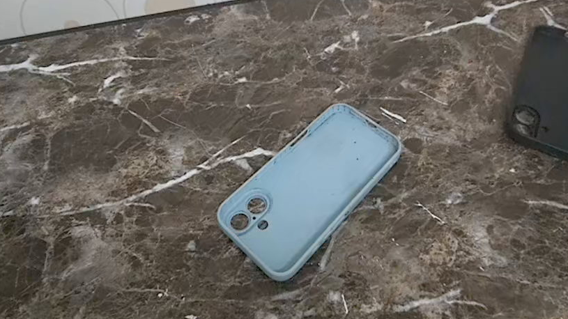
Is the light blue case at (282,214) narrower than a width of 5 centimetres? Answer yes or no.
no

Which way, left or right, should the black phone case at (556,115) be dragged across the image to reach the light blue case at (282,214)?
left

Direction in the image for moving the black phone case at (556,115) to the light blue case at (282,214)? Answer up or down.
down

